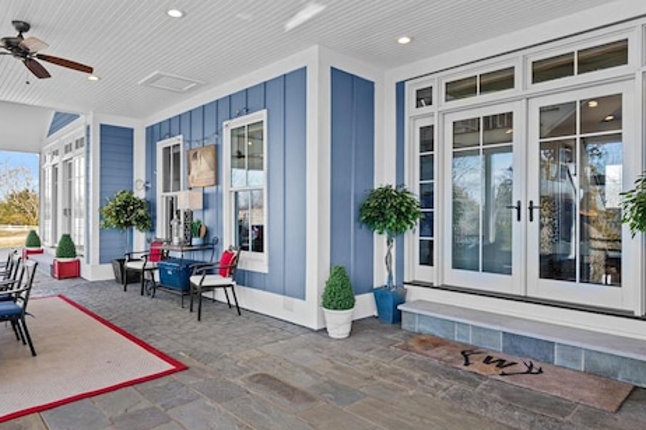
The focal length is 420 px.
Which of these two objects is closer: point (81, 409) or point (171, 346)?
point (81, 409)

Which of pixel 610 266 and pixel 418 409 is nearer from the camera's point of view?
pixel 418 409

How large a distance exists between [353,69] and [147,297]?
4.38m

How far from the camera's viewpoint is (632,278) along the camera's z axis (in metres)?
3.66

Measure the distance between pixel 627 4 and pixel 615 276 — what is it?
7.54 feet

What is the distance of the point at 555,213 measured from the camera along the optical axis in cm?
419

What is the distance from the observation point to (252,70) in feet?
17.8

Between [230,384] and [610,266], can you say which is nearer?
[230,384]

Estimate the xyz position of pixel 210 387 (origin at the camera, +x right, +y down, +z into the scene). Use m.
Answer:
(-0.83, 1.26, 3.04)

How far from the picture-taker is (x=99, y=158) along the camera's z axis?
7.69 m

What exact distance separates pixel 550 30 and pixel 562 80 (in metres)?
0.50

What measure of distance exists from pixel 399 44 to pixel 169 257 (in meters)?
4.95

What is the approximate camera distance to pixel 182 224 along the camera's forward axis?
6.87 m

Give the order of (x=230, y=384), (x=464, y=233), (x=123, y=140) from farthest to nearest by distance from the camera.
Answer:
(x=123, y=140) → (x=464, y=233) → (x=230, y=384)

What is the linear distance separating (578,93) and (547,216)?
1.17m

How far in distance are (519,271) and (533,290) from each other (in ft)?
0.74

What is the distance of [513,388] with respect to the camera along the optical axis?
124 inches

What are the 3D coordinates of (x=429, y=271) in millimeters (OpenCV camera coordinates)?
(1275, 673, 5102)

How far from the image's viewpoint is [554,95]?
4.14 m

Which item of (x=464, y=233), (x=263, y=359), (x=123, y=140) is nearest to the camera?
(x=263, y=359)

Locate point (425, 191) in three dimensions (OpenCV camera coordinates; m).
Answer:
(1.23, -0.29, 5.15)

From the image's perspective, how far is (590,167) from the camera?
3.98 meters

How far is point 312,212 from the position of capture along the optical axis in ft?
15.1
